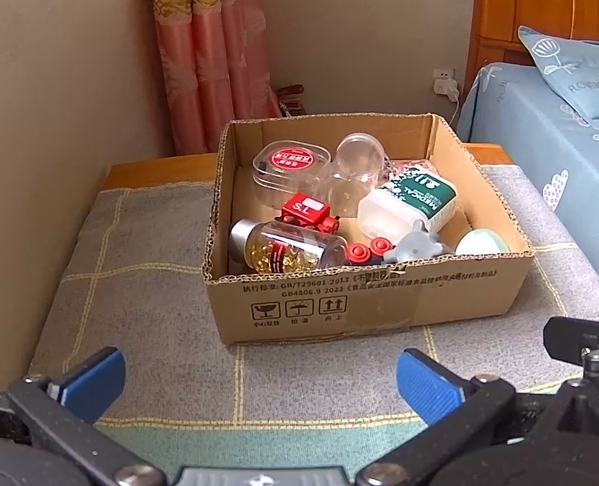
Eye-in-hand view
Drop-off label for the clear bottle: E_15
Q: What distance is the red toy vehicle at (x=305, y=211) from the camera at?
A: about 14.8 in
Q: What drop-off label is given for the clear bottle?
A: E_15
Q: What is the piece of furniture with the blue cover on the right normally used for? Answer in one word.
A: Sleeping
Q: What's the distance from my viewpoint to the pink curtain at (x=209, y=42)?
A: about 26.7 in
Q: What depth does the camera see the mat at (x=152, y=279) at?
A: about 14.7 in
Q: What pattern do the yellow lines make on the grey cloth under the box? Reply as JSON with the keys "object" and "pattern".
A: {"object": "grey cloth", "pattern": "grid"}
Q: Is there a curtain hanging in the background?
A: Yes, a pink one.
